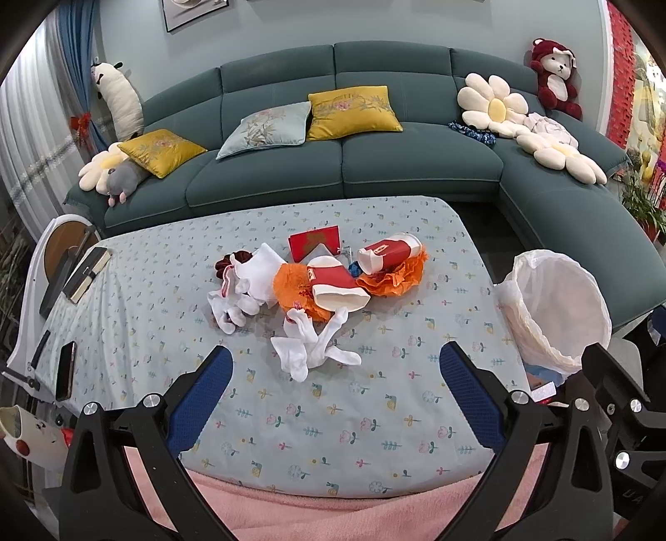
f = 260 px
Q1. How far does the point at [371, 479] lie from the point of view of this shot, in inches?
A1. The point at [371, 479] sits about 8.7in away.

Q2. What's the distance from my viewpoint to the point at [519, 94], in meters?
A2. Roughly 1.000m from the viewpoint.

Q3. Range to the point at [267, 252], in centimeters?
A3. Estimated at 46.1cm.

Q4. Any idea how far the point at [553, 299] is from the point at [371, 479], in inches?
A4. roughly 20.6in

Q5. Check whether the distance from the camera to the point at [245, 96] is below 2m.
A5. yes

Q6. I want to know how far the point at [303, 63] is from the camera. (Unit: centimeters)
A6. Depth: 112.1cm.

